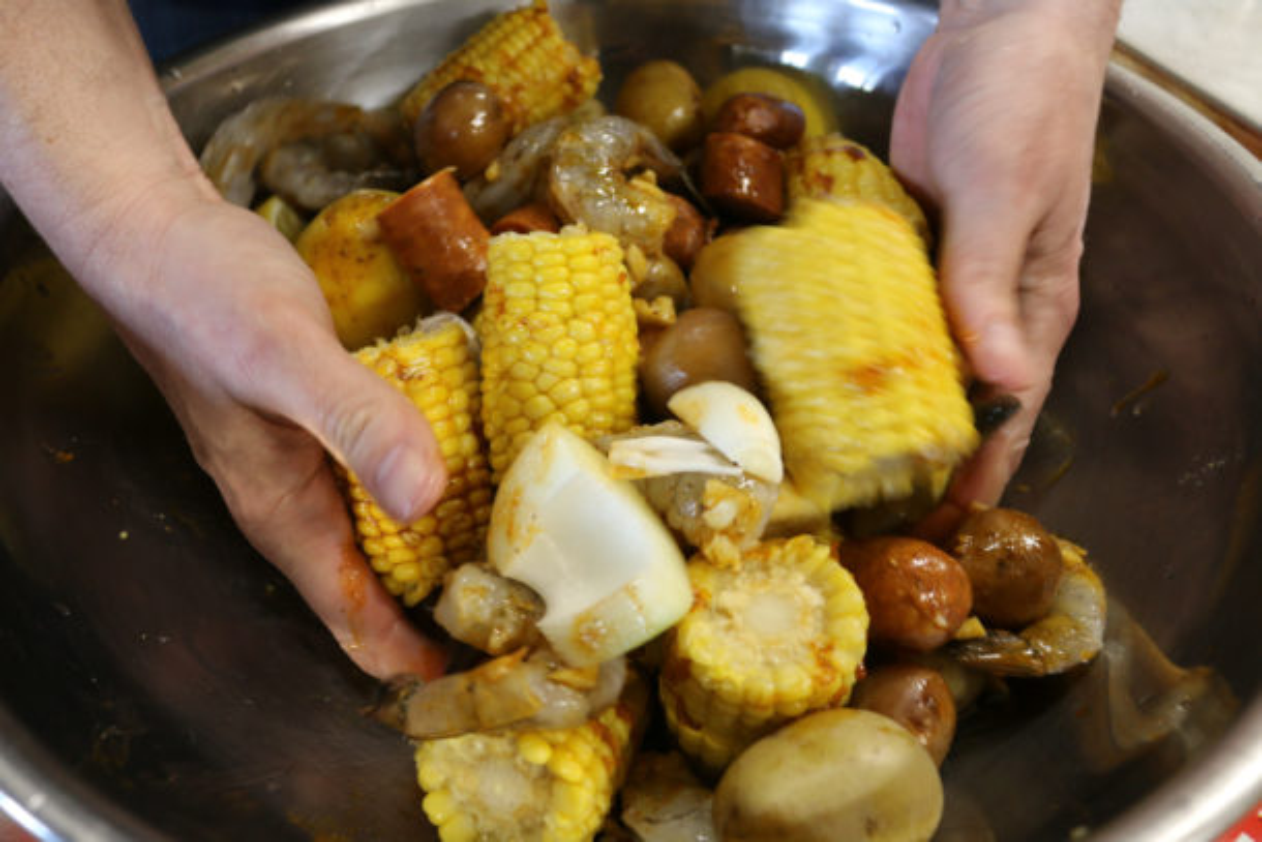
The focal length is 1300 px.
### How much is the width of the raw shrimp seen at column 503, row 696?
1.6 centimeters wide.

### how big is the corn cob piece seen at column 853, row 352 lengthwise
8.7 centimeters end to end.

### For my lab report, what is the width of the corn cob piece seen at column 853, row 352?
Close to 5.3 centimeters.

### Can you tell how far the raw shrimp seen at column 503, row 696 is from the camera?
30.0 centimeters.

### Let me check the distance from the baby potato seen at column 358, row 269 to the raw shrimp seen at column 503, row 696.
Best guess: 17.3 centimeters.

